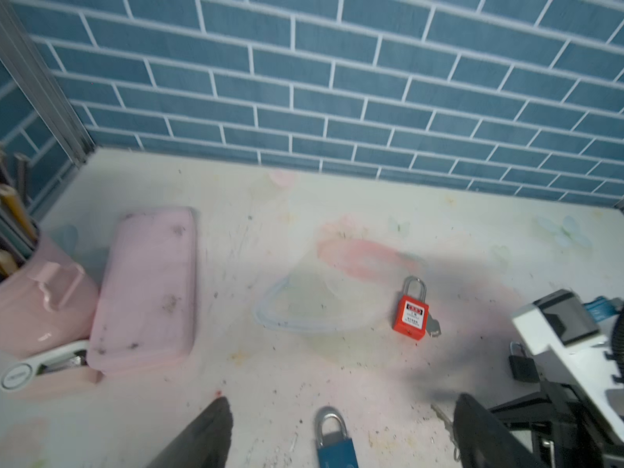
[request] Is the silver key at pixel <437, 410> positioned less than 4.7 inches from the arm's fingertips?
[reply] no
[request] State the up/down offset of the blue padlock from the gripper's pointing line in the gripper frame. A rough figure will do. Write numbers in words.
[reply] eight inches down
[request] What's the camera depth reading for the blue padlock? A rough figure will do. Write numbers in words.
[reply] ten inches
